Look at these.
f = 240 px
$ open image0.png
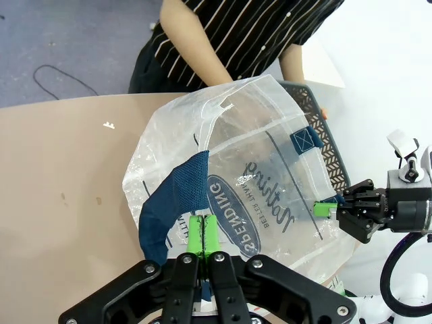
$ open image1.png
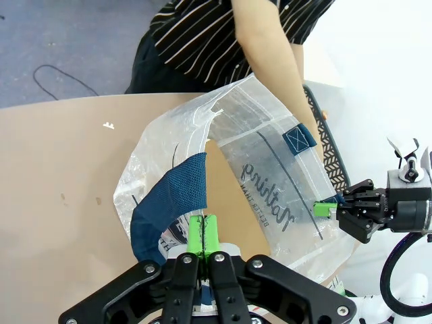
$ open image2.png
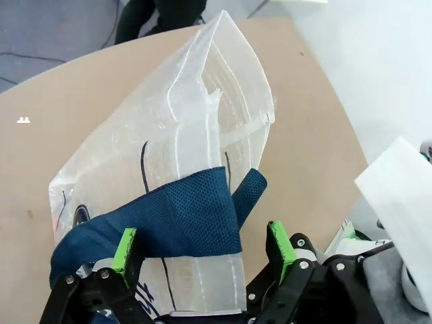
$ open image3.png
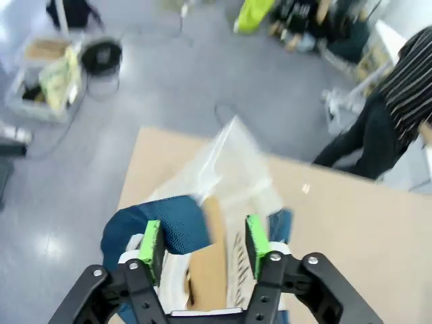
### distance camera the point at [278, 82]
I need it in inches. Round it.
About 80 inches.

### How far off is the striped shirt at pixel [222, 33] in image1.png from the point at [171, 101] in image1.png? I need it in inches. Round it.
About 7 inches.

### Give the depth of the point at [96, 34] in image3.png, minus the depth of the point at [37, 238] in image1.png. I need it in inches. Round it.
60 inches.

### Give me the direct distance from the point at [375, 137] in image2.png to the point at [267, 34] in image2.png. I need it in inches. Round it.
About 34 inches.

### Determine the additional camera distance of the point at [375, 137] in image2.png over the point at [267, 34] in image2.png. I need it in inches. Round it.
About 20 inches.

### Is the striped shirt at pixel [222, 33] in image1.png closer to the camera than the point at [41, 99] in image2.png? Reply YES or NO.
NO.

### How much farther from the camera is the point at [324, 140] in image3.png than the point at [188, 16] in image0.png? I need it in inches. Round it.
57 inches.

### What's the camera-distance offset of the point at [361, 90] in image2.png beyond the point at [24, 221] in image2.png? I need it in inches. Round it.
About 30 inches.

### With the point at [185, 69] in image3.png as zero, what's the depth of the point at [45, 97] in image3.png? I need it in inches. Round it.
About -19 inches.

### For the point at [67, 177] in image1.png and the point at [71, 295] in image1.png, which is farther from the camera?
The point at [67, 177] in image1.png.

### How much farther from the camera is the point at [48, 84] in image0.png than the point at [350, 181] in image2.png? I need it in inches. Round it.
20 inches.

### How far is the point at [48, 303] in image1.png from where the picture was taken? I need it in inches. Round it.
About 10 inches.

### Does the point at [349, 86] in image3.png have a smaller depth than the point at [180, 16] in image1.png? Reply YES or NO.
NO.

